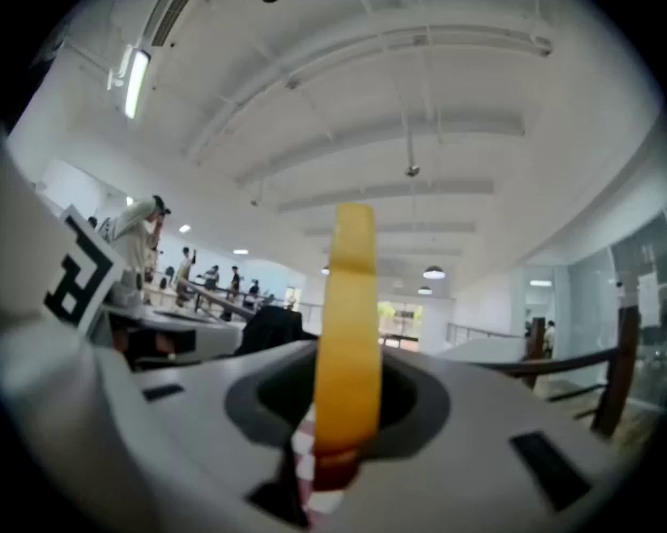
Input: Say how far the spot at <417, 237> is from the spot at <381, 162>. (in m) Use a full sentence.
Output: The distance from the spot at <417, 237> to the spot at <381, 162> is 2.477 metres.
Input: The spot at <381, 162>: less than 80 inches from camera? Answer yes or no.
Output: No.
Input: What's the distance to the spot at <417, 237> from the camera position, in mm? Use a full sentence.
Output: The spot at <417, 237> has a depth from the camera of 4137 millimetres.
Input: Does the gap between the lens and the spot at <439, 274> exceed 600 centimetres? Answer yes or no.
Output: No.
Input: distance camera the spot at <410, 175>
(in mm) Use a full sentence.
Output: Seen from the camera, the spot at <410, 175> lies at a depth of 1661 millimetres.
